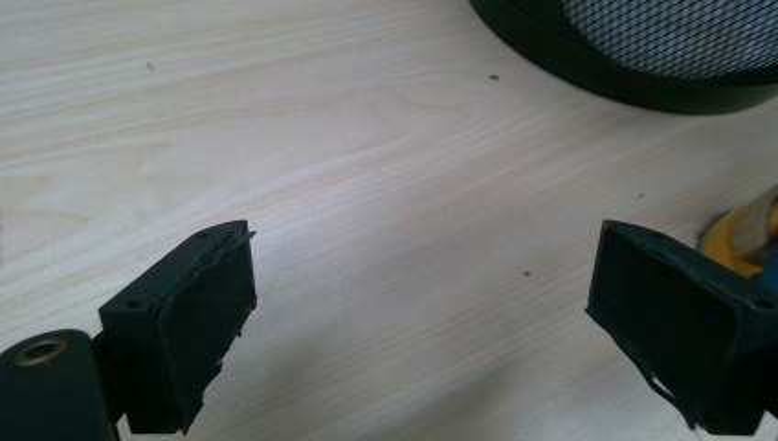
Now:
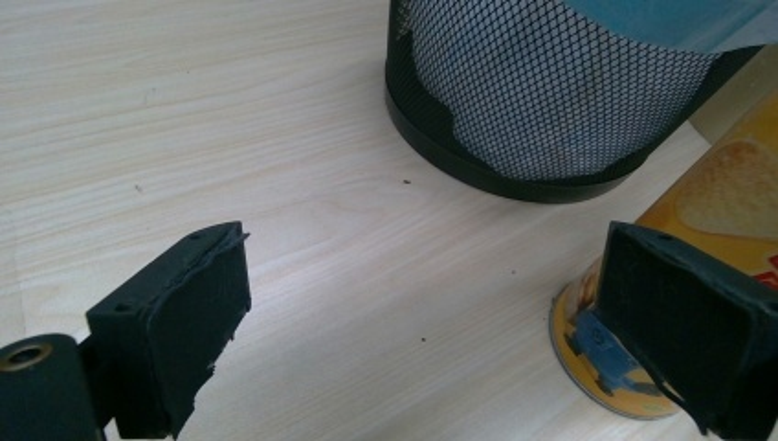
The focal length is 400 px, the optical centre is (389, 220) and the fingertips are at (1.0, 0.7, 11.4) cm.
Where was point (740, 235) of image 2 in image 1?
out of view
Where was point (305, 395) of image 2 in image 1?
[370, 337]
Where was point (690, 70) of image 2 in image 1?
out of view
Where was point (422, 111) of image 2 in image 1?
out of view
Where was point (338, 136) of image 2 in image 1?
[403, 20]
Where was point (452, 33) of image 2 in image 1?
out of view
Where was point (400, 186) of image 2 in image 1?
[486, 82]
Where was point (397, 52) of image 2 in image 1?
out of view
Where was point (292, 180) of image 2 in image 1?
[347, 68]
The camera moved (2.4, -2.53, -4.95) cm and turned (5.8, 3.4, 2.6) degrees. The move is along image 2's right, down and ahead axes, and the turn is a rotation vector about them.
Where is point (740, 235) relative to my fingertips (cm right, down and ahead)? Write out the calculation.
In image 1: out of view, so can't triangulate
Depth: about 10.8 cm
Right of the camera = (x - centre x) * depth / focal length = (740 - 389) * 10.8 / 400 = 9.5 cm
Down from the camera = (y - centre y) * depth / focal length = (235 - 220) * 10.8 / 400 = 0.4 cm
Offset = (right, down, depth) - fingertips = (9.5, 0.4, 10.8) - (1.0, 0.7, 11.4) = (8.5, -0.3, -0.6) cm
Between the fingers? no
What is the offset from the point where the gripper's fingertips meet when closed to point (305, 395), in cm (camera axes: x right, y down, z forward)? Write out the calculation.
In image 1: (370, 337)
Lens distortion: small
Without the rotation = (370, 337) rotated by (-5.8, -3.4, -2.6) degrees = (351, 384)
Disparity in x = 351 - 305 = 46 px
Pixels from centre = 351 - 389 = -38 px
Depth = (focal length * move right - pixels from centre * move ahead) / disparity = (400 * 2.4 - (-38) * (-4.95)) / 46 = (960 - 188.1) / 46 = 771.9 / 46 = 16.8 cm
Right of the camera = (x - centre x) * depth / focal length = (305 - 389) * 16.8 / 400 = -3.5 cm
Down from the camera = (y - centre y) * depth / focal length = (395 - 220) * 16.8 / 400 = 7.3 cm
Offset = (right, down, depth) - fingertips = (-3.5, 7.3, 16.8) - (1.0, 0.7, 11.4) = (-4.5, 6.6, 5.4) cm
Between the fingers? no
